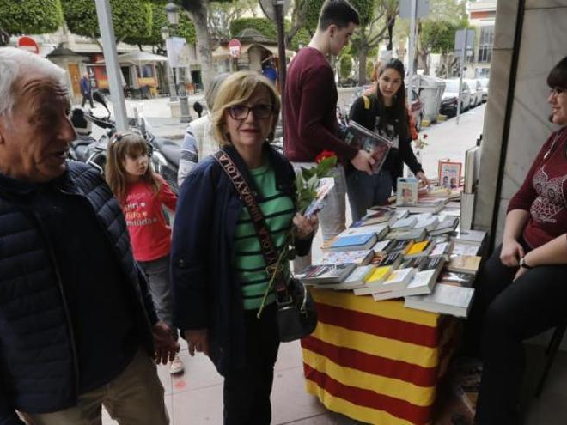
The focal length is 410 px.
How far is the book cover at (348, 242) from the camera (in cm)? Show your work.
Endpoints: (327, 244), (377, 239)
True span ~ 30.3 cm
Apparent span = sqrt((377 - 327)**2 + (244 - 239)**2) = 50 px
Distance from the camera = focal length * true span / apparent span = 410 * 30.3 / 50 = 248.5 cm
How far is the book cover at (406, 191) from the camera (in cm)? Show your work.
Endpoints: (407, 177), (407, 205)
True span ~ 21.6 cm
Apparent span = 205 - 177 = 28 px
Distance from the camera = focal length * true span / apparent span = 410 * 21.6 / 28 = 316.3 cm
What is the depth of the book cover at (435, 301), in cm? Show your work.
Endpoints: (405, 297), (469, 309)
True span ~ 29.8 cm
Apparent span = sqrt((469 - 405)**2 + (309 - 297)**2) = 65 px
Distance from the camera = focal length * true span / apparent span = 410 * 29.8 / 65 = 188.0 cm
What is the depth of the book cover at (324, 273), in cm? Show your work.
Endpoints: (298, 278), (356, 265)
True span ~ 30.9 cm
Apparent span = sqrt((356 - 298)**2 + (278 - 265)**2) = 59 px
Distance from the camera = focal length * true span / apparent span = 410 * 30.9 / 59 = 214.7 cm
